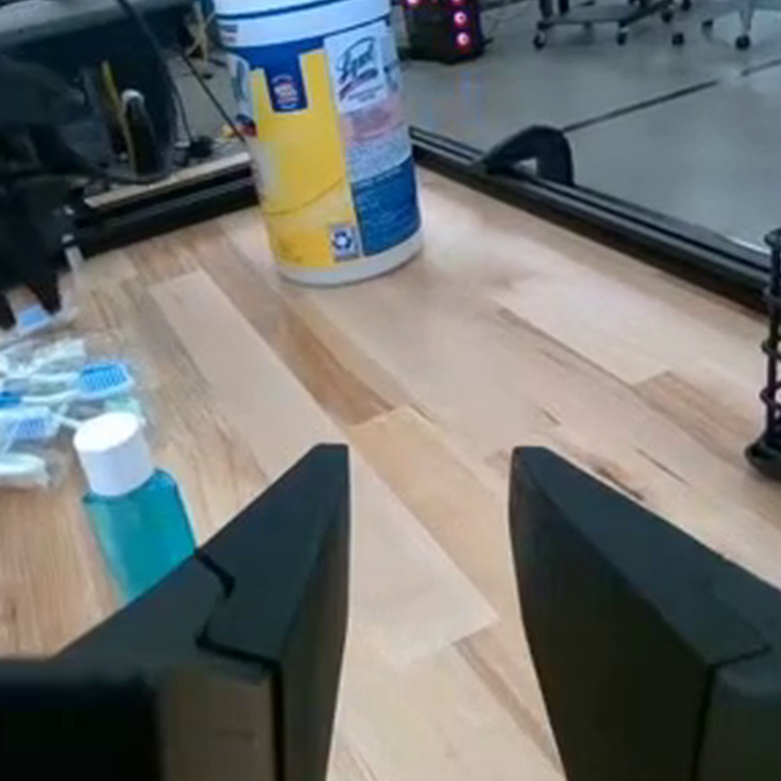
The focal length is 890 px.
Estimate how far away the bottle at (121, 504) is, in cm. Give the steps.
Real size ≈ 3.0 cm
Opposite edges: (91, 516), (175, 485)
Size in pixels = √((175 − 91)² + (516 − 485)²) = 90 px
Depth = focal length × real size ÷ size in pixels = 890 × 3.0 ÷ 90 = 29.7 cm
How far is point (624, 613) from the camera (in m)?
0.070
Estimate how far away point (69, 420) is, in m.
0.464
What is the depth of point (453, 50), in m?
4.934
